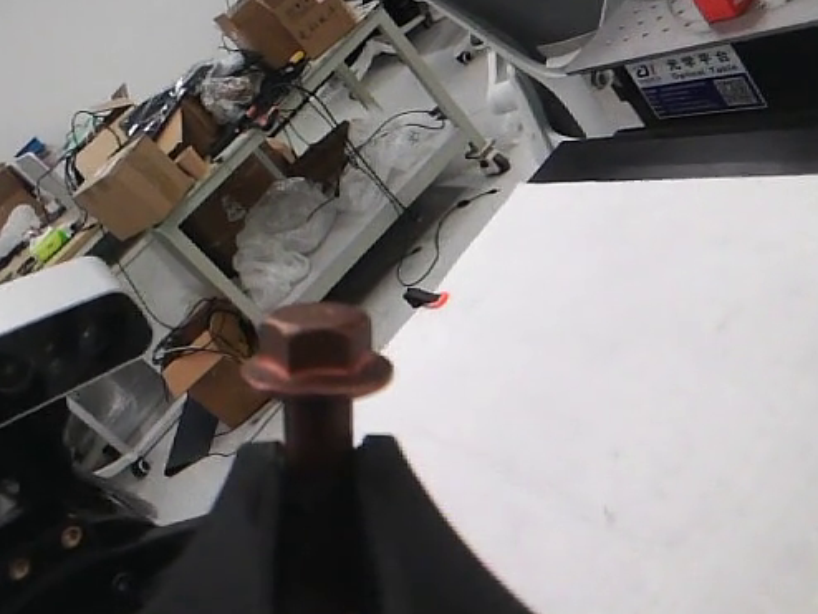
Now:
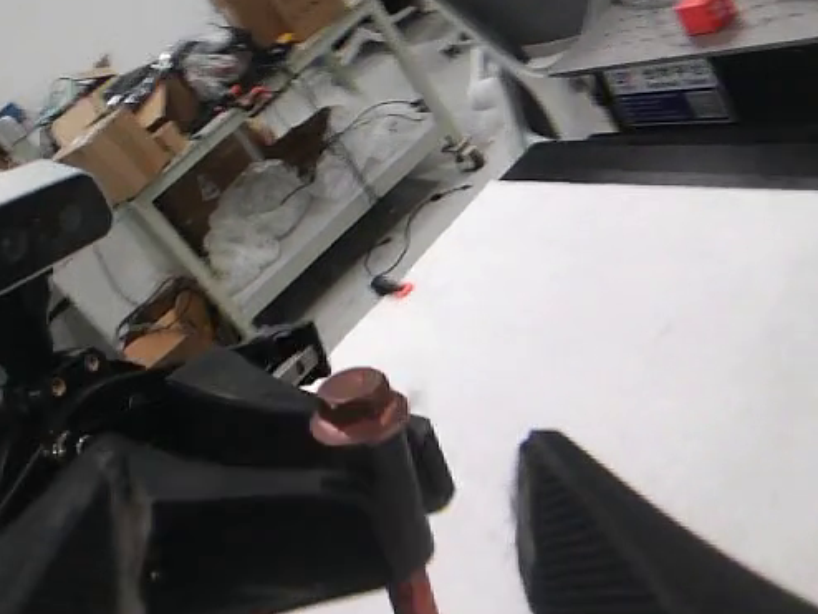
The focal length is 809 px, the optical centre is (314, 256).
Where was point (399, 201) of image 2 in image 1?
[426, 209]
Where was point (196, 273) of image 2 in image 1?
[227, 294]
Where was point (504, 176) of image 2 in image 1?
[532, 178]
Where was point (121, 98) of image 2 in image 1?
[140, 127]
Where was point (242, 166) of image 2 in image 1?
[265, 185]
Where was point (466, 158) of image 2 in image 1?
[490, 162]
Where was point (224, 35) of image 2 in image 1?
[235, 58]
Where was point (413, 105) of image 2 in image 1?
[431, 113]
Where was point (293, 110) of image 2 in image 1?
[312, 126]
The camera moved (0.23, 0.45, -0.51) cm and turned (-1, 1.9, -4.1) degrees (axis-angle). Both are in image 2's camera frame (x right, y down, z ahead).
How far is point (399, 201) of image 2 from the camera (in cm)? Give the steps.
Match in image 1: (426, 209)
Lens distortion: small
With the camera's turn undone = (426, 209) rotated by (1, -1.9, 4.1) degrees = (402, 202)
Shift in x = 402 - 399 = 3 px, too small to triangulate
Estimated depth ≈ 254.9 cm
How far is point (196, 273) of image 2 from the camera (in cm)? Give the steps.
Match in image 1: (227, 294)
Lens distortion: small
With the camera's turn undone = (227, 294) rotated by (1, -1.9, 4.1) degrees = (198, 273)
Shift in x = 198 - 196 = 2 px, too small to triangulate
Estimated depth ≈ 225.1 cm
